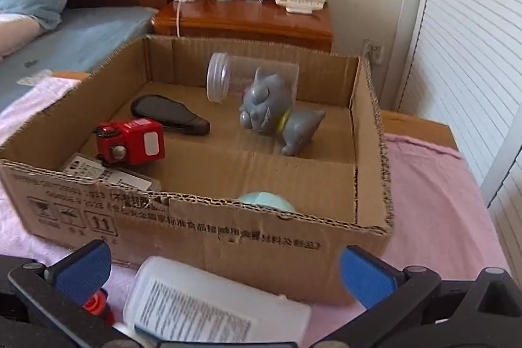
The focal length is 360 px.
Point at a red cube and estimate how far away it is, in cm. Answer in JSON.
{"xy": [131, 140], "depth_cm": 26.2}
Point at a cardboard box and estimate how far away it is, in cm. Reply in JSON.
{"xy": [239, 232], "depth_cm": 18.1}
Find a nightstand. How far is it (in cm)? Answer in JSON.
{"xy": [248, 18], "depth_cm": 87.2}
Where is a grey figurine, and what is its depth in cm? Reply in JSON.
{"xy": [277, 112], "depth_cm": 29.4}
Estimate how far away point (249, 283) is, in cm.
20.8
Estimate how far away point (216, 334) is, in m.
0.142
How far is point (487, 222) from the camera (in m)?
0.262
